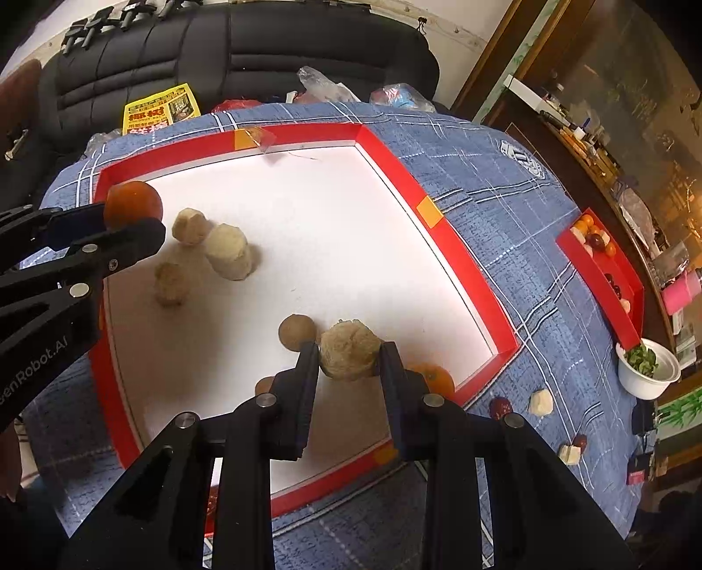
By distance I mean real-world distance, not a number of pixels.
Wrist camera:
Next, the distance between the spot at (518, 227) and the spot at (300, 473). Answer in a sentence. My estimate is 35.9 cm.
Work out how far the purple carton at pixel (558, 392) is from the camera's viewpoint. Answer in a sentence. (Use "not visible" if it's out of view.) not visible
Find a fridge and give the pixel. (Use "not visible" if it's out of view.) not visible
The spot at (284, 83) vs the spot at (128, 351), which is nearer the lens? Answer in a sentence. Pretty sure it's the spot at (128, 351).
